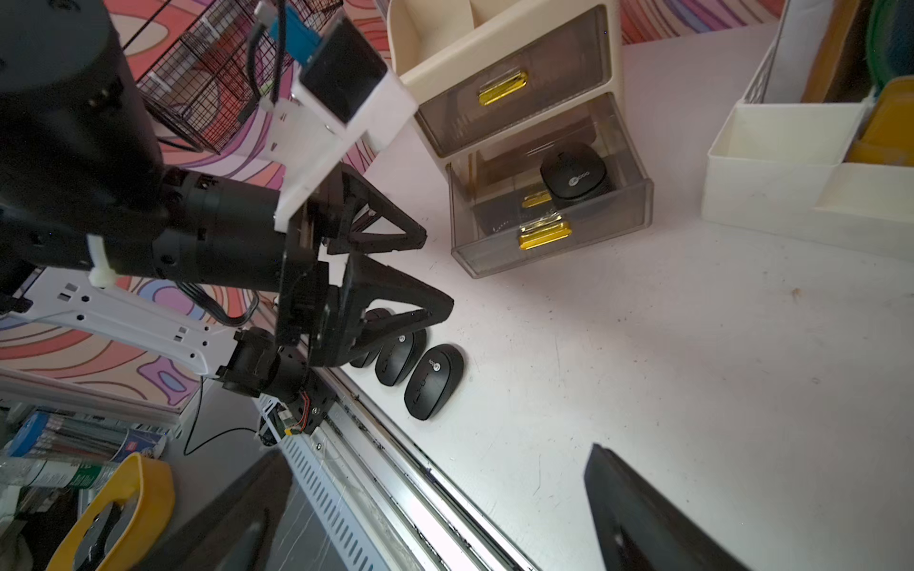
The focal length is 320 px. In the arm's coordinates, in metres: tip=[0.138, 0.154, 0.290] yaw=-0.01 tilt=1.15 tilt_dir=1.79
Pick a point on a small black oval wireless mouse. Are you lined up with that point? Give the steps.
Small black oval wireless mouse: at (572, 169)
Going straight down, the gripper lands at: (579, 513)
Offset right in the image ≈ 0.077 m, ignoring height (the point only appears left of the landing spot because of the viewpoint)
Offset up in the image ≈ 0.289 m
Image right, in the arm's axes = (cos(yaw), sin(yaw)) = (cos(-0.01), sin(-0.01)) = (1.000, -0.010)
Image up, in the arm's axes = (-sin(yaw), cos(yaw)) = (0.010, 1.000)
Move = offset right × image right + offset up × image up = 0.077 × (1.000, -0.010) + 0.289 × (0.010, 1.000) = (0.080, 0.288) m
New position = tip + move = (0.138, 0.154) + (0.080, 0.288) = (0.218, 0.442) m
Length of the move = √(0.080² + 0.288²) = 0.299 m
Lined up (within 0.02 m)? 0.299 ≥ 0.02, so no
